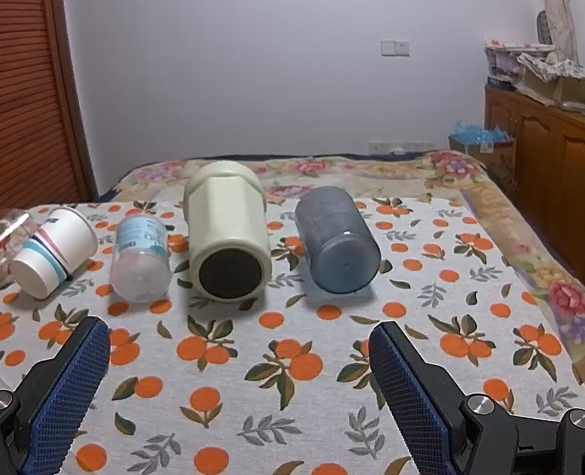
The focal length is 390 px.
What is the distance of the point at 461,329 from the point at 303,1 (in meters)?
2.10

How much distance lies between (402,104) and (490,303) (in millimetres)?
2076

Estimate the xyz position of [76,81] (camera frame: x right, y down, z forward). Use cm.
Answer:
(-135.4, -99.6, 204.6)

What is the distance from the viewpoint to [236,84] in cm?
210.5

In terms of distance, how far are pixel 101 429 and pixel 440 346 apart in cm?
25.0

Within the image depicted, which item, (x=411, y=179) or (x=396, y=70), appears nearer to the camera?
(x=411, y=179)

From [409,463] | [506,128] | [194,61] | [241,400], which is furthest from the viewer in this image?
[194,61]

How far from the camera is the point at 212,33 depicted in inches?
76.88

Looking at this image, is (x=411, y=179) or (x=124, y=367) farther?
(x=411, y=179)

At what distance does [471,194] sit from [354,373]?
3.425 ft

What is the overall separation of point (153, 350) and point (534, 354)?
0.30m

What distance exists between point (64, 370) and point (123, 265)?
248 mm

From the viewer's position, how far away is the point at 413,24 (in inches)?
75.38

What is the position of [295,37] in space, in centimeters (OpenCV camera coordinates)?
(4.6, -111.5, 197.1)

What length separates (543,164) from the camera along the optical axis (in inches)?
60.30

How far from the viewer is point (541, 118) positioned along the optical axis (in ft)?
4.92

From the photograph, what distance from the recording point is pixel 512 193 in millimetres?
1820

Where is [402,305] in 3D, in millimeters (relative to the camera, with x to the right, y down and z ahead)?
(96, 59, 323)

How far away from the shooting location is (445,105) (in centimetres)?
214.1

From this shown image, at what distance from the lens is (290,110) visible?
7.143 ft

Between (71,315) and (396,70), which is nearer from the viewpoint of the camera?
(71,315)

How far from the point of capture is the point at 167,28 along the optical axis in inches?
75.80

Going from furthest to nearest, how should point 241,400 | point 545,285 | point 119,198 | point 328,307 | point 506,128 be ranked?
1. point 506,128
2. point 119,198
3. point 545,285
4. point 328,307
5. point 241,400
